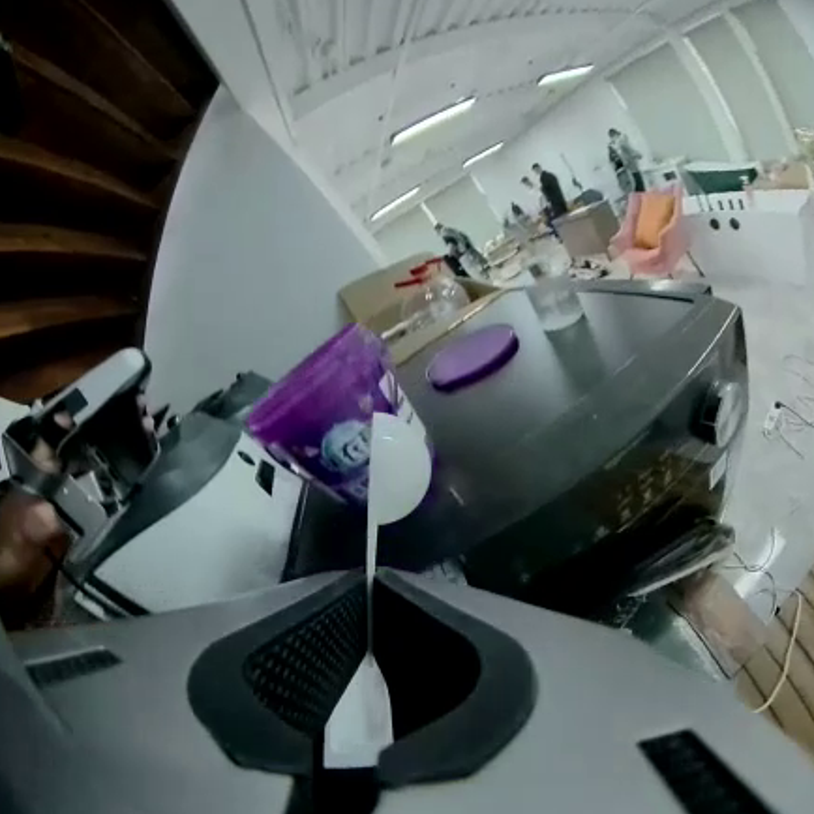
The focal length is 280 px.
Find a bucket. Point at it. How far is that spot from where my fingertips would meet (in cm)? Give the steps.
Where the fingertips would meet: at (358, 566), depth ≈ 10.7 cm
Bucket: at (312, 421), depth ≈ 23.0 cm
Ahead = object depth − fingertip depth = 23.0 − 10.7 = 12.3 cm
Right of the fingertips ≈ -4.5 cm
Down from the fingertips ≈ -6.3 cm
Straight-line distance = √(ahead² + right² + down²) = √(12.3² + (-4.5)² + (-6.3)²) = 14.5 cm
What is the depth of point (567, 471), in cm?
18.7
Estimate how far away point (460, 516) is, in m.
0.227
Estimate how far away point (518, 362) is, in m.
0.345
